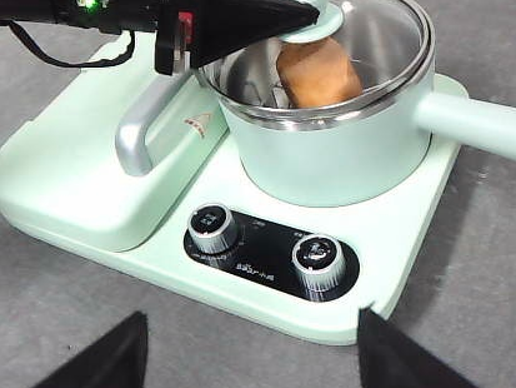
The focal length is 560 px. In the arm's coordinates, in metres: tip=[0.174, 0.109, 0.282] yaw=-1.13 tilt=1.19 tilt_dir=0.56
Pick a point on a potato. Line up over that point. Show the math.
Potato: pixel (319, 71)
Where the gripper would land: below the picture
Offset right in the picture ≈ 0.018 m
Offset up in the picture ≈ 0.266 m
Picture right, in the arm's axes = (cos(yaw), sin(yaw)) = (cos(-1.13), sin(-1.13)) = (0.427, -0.904)
Picture up, in the arm's axes = (-sin(yaw), cos(yaw)) = (0.904, 0.427)
Move = offset right * picture right + offset up * picture up = 0.018 * (0.427, -0.904) + 0.266 * (0.904, 0.427) = (0.248, 0.097) m
New position = tip + move = (0.174, 0.109) + (0.248, 0.097) = (0.422, 0.206) m
Distance to move = sqrt(0.248^2 + 0.097^2) = 0.266 m
Lined up already (within 0.02 m)? 0.266 >= 0.02, so no
